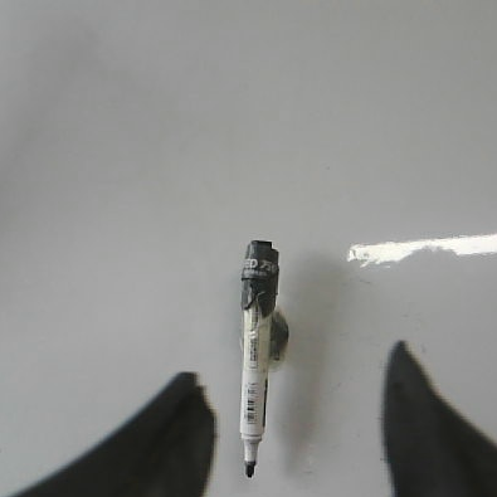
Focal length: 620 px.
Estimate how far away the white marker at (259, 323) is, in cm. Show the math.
Physical size ≈ 11.9 cm
Edge pixels: (258, 444), (260, 241)
Size in pixels = sqrt((260 - 258)^2 + (444 - 241)^2) = 203 px
Depth = focal length * physical size / size in pixels = 620 * 11.9 / 203 = 36.3 cm
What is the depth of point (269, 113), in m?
0.382
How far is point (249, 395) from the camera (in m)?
0.357
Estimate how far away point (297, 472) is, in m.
0.380
